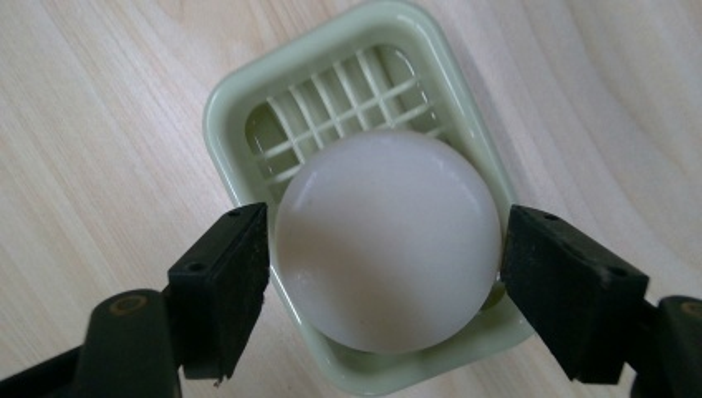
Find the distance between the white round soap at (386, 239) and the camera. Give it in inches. ~3.0 inches
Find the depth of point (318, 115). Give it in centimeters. ~12.8 centimeters
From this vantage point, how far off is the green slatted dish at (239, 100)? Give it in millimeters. ~113 millimeters
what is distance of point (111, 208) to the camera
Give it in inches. ~6.3 inches
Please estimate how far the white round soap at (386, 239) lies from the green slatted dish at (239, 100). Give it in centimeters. ~6.8 centimeters
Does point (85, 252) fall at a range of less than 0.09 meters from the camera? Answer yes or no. no
